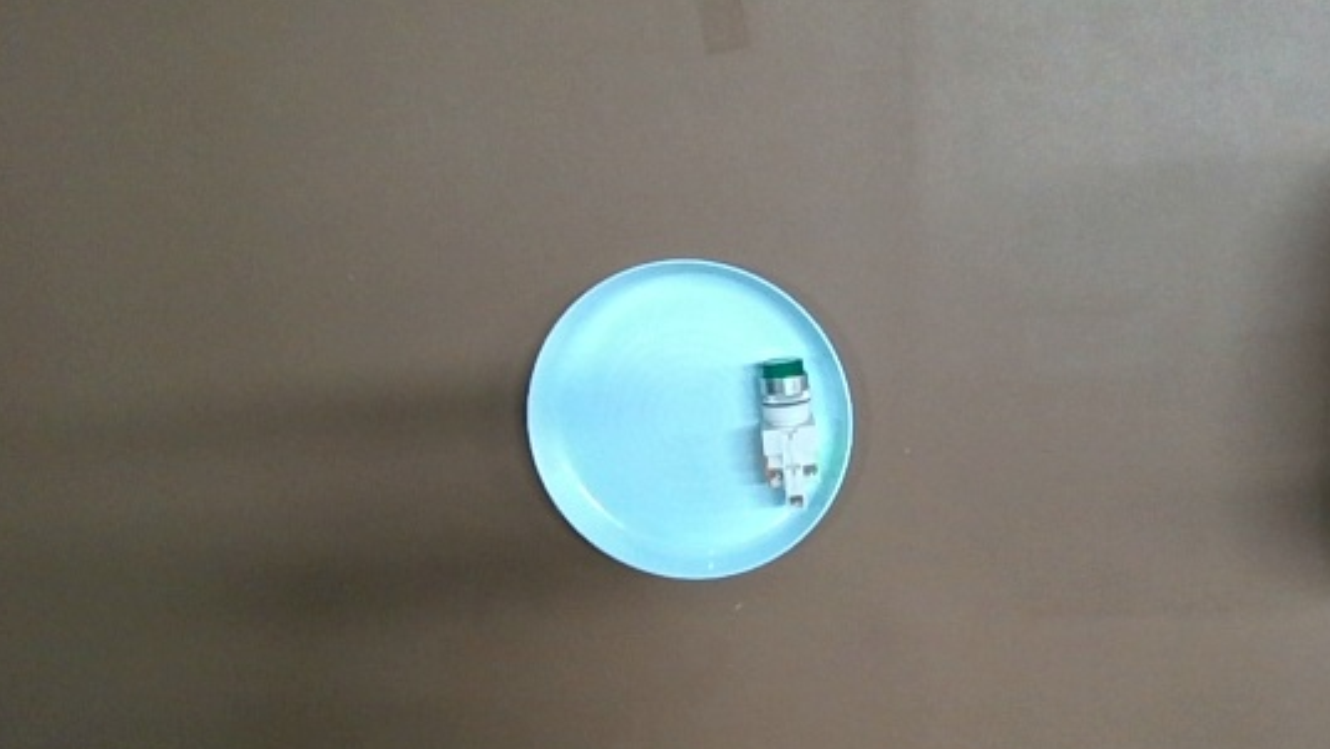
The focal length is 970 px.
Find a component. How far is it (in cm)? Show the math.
Pixel: (789, 439)
Edges: (790, 359), (790, 503)
Size in the image = 503 - 359 = 144 px
True size: about 7.9 cm
Depth = focal length * true size / size in the image = 970 * 7.9 / 144 = 53.2 cm
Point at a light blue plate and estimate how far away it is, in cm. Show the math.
Pixel: (647, 389)
Edges: (528, 419), (851, 419)
Size in the image = 851 - 528 = 323 px
True size: about 18.5 cm
Depth = focal length * true size / size in the image = 970 * 18.5 / 323 = 55.6 cm
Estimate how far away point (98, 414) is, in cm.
58.5
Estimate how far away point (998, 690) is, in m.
0.59
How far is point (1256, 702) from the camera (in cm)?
58.4
